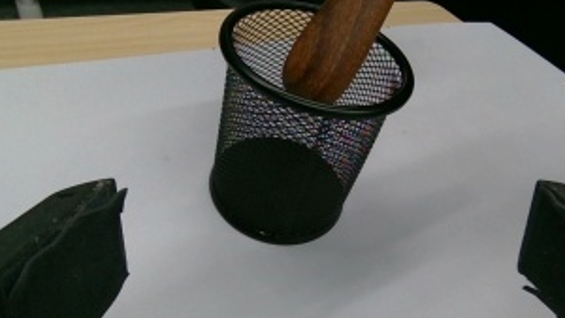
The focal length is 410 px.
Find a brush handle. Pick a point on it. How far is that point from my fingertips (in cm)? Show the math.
Where the fingertips would meet: pixel (332, 201), depth ≈ 11.2 cm
Brush handle: pixel (332, 44), depth ≈ 16.7 cm
Ahead = object depth - fingertip depth = 16.7 - 11.2 = 5.5 cm
Right of the fingertips ≈ 0.5 cm
Down from the fingertips ≈ -6.3 cm
Total distance = √(ahead² + right² + down²) = √(5.5² + 0.5² + (-6.3)²) = 8.4 cm
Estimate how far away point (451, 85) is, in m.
0.40
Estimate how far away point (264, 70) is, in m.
0.22
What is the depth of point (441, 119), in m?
0.35
